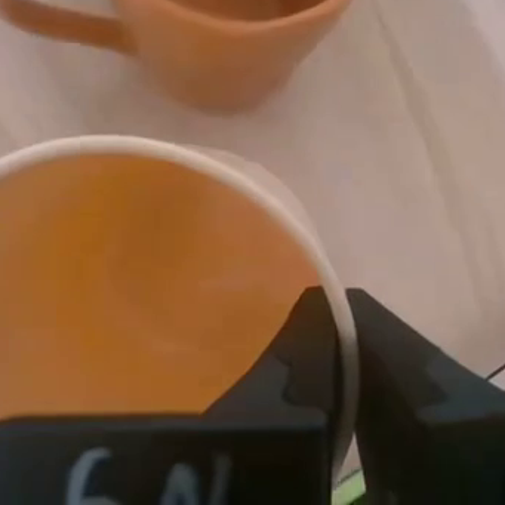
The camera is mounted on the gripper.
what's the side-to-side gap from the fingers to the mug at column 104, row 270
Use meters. left 0.069
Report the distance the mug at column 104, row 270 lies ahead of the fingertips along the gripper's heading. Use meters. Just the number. 0.040
